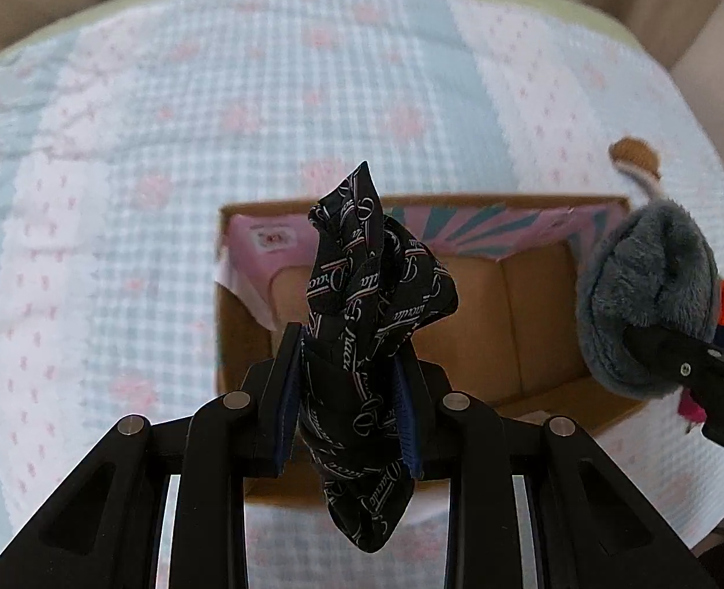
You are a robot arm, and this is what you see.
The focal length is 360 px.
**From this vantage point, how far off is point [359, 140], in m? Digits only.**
0.319

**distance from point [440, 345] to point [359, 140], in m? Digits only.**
0.203

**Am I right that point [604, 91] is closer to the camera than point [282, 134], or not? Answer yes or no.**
no

